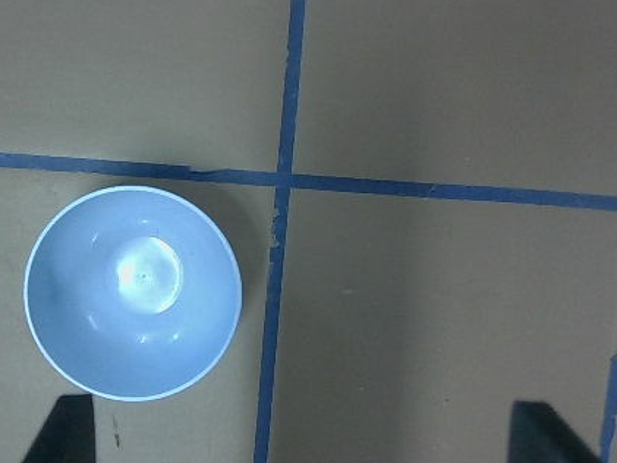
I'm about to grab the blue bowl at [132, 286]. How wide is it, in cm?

It measures about 13.6 centimeters.

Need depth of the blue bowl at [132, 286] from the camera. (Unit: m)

I'd estimate 0.472 meters.

